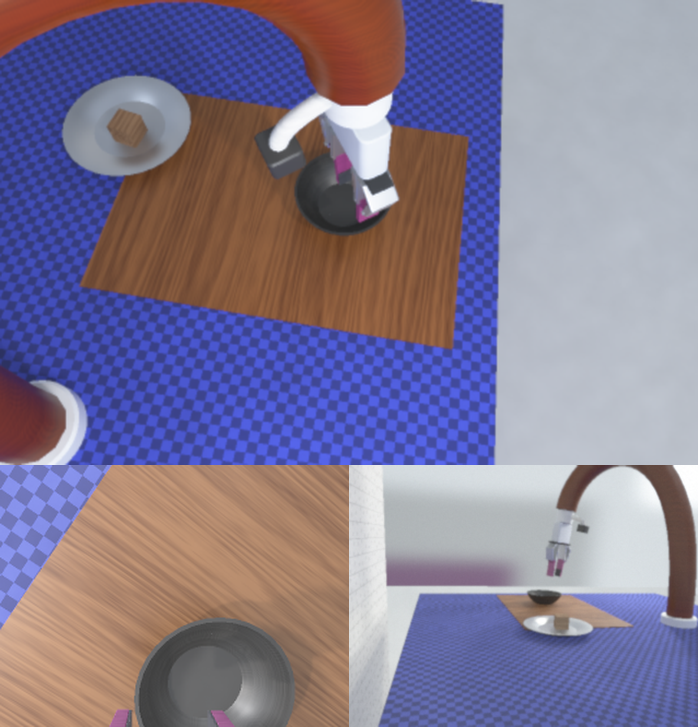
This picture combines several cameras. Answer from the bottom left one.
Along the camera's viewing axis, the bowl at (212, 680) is 9 inches out.
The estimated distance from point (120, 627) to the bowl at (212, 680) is 3 inches.
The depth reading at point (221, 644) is 9 inches.
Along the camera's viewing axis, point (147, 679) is 8 inches out.
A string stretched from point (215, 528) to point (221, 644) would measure 4 inches.
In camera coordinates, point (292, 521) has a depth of 10 inches.
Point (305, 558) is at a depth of 10 inches.
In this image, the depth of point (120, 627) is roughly 9 inches.
